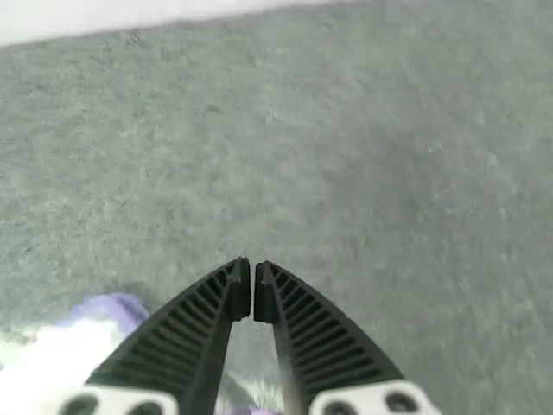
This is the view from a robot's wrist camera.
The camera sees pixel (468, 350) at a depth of 282 millimetres.
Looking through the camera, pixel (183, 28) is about 362 millimetres away.
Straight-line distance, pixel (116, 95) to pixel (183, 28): 88 millimetres.
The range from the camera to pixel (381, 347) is 283 millimetres.
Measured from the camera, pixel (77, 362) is 281 millimetres away.
